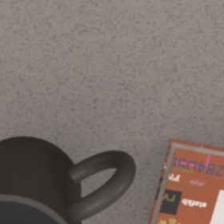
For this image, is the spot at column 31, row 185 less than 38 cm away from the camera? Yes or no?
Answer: Yes.
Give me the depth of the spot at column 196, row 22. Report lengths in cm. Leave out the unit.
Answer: 26.7
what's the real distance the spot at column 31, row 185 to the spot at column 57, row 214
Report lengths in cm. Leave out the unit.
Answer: 2.0
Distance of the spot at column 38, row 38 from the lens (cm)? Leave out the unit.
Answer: 26.3
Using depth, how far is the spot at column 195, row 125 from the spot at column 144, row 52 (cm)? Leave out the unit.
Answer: 5.4
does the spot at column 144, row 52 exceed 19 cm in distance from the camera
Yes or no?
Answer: Yes.
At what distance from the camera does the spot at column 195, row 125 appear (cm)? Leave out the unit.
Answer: 28.4
